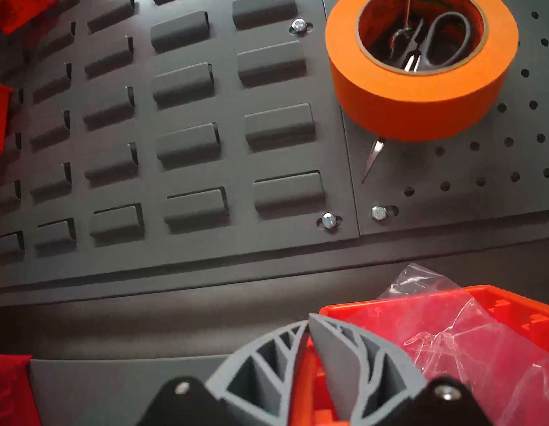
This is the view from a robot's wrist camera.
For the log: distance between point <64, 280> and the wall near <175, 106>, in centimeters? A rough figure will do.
Around 19 centimeters, point to point.
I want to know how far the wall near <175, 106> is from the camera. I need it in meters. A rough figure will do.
Maybe 0.26 meters.
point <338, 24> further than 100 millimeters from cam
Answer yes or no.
Yes.
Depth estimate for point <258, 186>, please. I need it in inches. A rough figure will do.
About 9 inches.
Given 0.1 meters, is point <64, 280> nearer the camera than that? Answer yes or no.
No.
